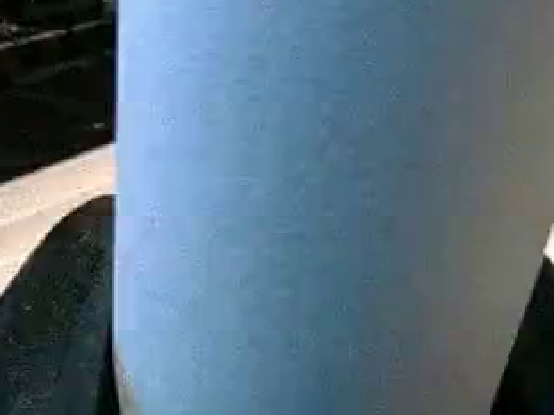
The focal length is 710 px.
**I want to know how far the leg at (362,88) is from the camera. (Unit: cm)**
5.2 centimetres.

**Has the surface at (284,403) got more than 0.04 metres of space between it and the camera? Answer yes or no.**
Yes.

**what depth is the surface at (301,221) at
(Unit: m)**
0.056 metres.

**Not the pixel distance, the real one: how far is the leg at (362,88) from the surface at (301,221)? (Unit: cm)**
1.2 centimetres.

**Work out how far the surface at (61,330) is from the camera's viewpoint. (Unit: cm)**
7.0 centimetres.

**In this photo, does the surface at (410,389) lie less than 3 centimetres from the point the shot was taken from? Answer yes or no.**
No.

